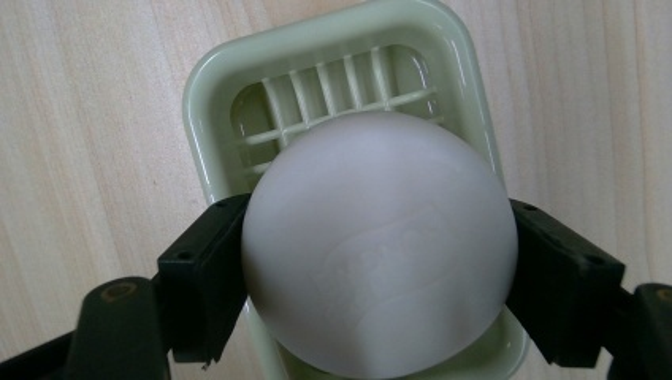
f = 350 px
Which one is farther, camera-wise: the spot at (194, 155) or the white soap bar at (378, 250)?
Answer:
The spot at (194, 155)
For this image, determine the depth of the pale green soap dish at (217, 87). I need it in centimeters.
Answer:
9.7 cm
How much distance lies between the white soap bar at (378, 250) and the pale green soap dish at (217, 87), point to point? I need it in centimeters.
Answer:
6.5 cm
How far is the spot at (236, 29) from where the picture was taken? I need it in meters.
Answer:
0.127 m
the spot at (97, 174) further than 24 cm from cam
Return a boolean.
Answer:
False
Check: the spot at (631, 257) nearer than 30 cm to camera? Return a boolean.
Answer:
True
